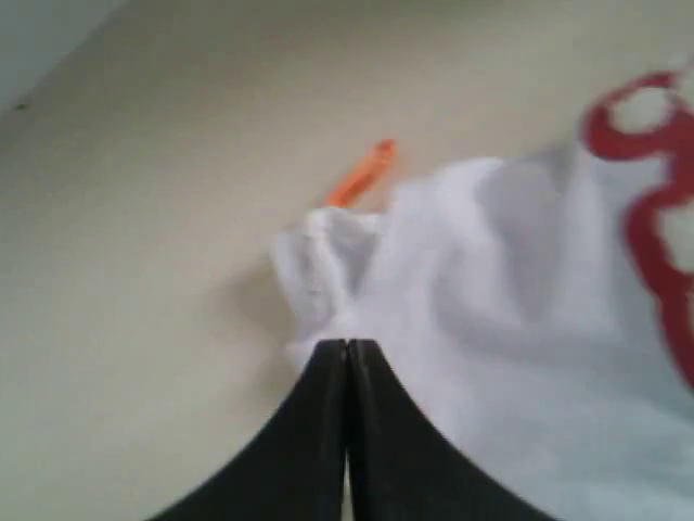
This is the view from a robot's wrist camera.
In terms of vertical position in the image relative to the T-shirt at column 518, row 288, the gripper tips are further down.
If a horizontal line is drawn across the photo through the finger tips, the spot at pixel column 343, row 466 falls below it.
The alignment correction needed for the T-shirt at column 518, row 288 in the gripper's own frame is 3.1in right and 1.5in down.
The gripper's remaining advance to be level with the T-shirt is 4.8in.
